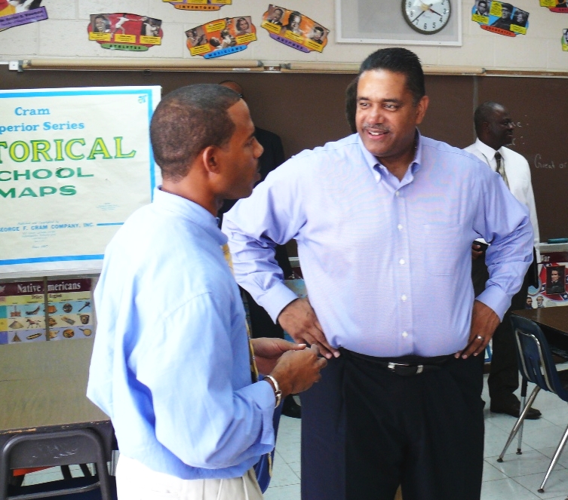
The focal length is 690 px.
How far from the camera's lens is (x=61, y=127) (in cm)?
373

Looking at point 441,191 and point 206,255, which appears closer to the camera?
point 206,255

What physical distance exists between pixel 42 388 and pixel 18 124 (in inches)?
73.5

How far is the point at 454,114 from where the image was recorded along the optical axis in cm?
473

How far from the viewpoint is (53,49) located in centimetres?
404

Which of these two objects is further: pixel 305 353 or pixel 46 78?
pixel 46 78

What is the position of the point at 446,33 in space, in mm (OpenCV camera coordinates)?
(1100, -1468, 4699)

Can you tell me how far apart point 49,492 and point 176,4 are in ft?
9.86

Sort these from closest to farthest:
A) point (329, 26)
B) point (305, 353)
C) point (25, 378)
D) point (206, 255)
point (206, 255) → point (305, 353) → point (25, 378) → point (329, 26)

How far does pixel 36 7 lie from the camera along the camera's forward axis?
13.2ft

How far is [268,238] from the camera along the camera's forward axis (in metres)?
2.03

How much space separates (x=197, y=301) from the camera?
3.63 feet

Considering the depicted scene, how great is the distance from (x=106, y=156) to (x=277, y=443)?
184 cm

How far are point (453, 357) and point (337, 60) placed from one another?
9.89 feet

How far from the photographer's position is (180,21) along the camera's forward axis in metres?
4.21

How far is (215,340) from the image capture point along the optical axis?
1111 mm

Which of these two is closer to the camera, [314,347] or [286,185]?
[314,347]

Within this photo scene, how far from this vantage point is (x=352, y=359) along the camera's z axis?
186 cm

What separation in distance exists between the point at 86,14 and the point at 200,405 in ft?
11.6

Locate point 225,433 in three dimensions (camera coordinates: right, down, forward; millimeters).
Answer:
(-96, 298, 1125)

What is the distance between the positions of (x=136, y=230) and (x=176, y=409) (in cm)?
32

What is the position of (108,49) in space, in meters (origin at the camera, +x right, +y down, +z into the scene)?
(-1.04, -1.19, 4.12)

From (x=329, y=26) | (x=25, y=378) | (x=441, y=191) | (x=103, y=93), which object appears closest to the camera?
(x=441, y=191)
